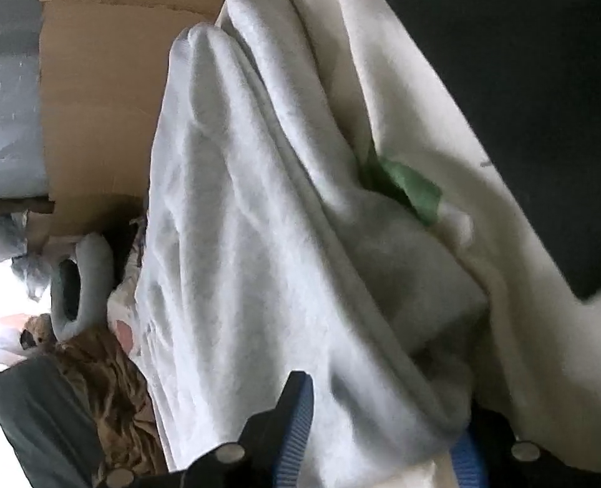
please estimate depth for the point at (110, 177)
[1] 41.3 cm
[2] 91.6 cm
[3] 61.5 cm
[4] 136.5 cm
3
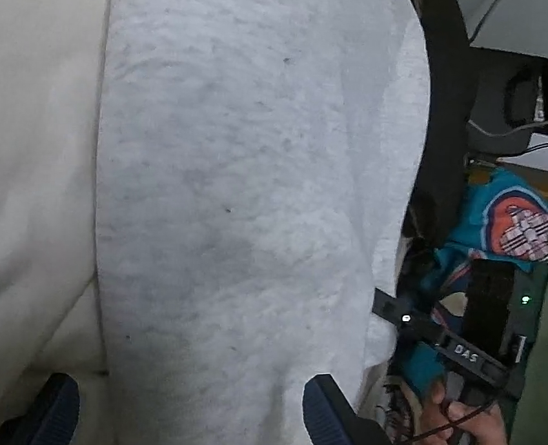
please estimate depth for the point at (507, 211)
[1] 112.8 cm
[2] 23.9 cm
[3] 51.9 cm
3
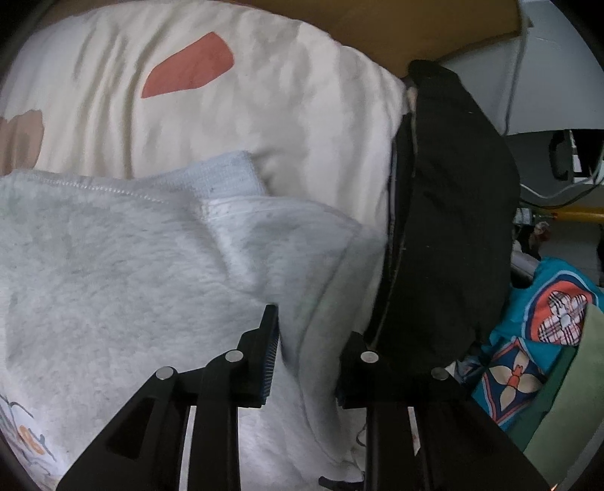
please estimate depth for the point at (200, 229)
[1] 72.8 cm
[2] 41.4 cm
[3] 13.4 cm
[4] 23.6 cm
3
